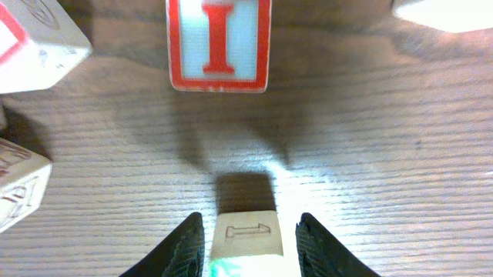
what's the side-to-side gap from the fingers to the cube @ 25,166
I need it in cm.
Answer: That's 9.4 cm left.
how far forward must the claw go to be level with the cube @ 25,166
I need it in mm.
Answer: Estimated 19 mm.
